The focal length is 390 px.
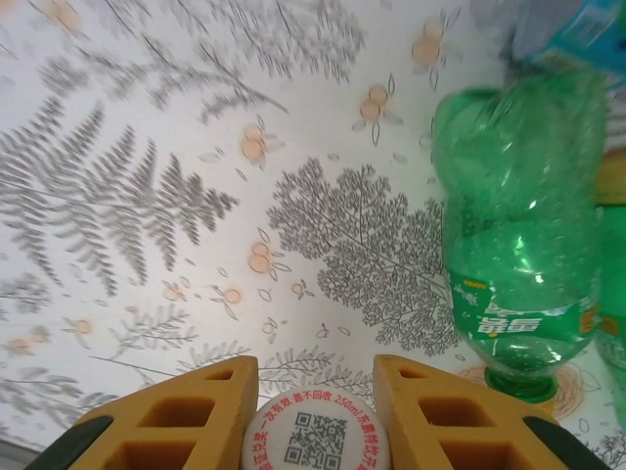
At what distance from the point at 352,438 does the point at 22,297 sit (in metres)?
0.222

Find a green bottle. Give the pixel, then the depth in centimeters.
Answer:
(518,246), 14.3 centimeters

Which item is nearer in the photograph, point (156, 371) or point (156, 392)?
point (156, 392)

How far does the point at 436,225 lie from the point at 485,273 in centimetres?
5.2

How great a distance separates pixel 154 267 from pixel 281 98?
0.112m

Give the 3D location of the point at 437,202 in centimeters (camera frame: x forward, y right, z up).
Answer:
(19.7, 6.3, 1.6)

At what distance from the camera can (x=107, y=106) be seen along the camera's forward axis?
0.628ft

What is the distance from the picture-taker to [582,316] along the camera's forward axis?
0.484 feet

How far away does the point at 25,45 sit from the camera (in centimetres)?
18.7

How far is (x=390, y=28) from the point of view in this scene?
0.180m

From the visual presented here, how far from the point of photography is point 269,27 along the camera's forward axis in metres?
0.182

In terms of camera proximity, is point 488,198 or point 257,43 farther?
point 257,43

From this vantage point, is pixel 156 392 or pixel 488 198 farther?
pixel 488 198

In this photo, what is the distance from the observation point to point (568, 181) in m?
0.136

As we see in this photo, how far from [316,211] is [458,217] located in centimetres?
7.0

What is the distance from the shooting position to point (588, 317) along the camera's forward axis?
14.8 centimetres

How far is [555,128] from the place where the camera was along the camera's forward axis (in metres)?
0.131

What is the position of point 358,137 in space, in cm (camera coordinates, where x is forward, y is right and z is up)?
(19.1, 2.2, 4.8)
